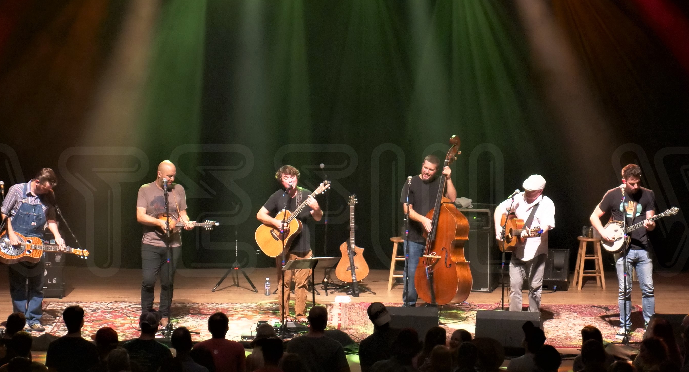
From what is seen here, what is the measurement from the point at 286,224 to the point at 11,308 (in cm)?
354

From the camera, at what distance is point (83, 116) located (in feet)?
47.4

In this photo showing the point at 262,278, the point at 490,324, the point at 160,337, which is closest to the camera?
the point at 490,324

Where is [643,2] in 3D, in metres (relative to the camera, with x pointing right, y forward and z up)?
(4.20, 14.18, 2.57)

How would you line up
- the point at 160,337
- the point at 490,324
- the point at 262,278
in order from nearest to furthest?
1. the point at 490,324
2. the point at 160,337
3. the point at 262,278

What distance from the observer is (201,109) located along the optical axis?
14.7 metres

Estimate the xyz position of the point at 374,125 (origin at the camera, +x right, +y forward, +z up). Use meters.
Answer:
(0.44, 14.76, 0.88)

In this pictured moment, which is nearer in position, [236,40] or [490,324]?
[490,324]

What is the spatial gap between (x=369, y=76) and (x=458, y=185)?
202 centimetres

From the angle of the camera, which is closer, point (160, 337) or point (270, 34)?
point (160, 337)

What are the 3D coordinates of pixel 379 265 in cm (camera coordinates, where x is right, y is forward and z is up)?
(51, 1496, -116)

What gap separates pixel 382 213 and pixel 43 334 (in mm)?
6050

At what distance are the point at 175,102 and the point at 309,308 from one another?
14.2 feet

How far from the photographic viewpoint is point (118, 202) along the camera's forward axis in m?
14.6

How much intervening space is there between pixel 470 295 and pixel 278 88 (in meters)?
4.14

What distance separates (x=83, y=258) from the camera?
49.4 feet

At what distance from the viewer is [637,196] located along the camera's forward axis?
32.8ft

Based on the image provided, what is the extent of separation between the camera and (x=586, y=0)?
563 inches

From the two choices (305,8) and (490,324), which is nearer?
(490,324)

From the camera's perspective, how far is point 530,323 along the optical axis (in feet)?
21.3

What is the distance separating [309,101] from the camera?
1472 centimetres

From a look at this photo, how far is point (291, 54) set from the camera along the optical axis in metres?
14.6

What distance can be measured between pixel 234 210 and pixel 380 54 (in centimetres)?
306
